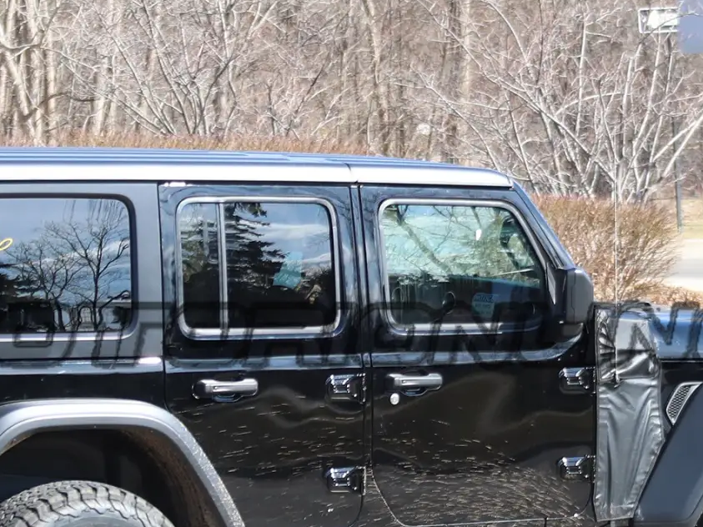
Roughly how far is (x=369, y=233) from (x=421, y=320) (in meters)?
0.37

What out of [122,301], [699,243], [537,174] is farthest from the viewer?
[699,243]

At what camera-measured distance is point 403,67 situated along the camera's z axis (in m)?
38.5

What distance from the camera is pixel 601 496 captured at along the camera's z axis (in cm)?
758

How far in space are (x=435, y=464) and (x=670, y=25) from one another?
1606 centimetres

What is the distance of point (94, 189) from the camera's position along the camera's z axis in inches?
266

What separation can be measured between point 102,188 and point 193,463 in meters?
0.94

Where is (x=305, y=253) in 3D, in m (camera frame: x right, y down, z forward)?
(-0.16, -0.03, 7.12)

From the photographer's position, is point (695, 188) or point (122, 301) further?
point (695, 188)

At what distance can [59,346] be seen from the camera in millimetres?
6636

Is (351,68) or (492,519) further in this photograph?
(351,68)

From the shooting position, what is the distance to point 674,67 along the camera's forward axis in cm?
2627

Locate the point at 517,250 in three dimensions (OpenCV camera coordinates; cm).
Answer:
(60, -5, 753)

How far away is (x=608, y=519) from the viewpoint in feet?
25.0

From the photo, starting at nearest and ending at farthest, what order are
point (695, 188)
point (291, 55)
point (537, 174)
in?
point (537, 174)
point (291, 55)
point (695, 188)

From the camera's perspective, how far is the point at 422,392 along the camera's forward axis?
7.21 metres

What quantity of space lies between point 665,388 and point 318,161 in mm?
1617

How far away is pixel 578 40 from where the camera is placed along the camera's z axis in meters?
25.7

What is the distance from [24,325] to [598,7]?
82.3 feet

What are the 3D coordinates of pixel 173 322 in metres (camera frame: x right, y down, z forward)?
(-0.59, 0.19, 6.82)

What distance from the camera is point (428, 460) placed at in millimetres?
7234

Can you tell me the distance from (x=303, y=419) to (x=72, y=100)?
24.0 meters
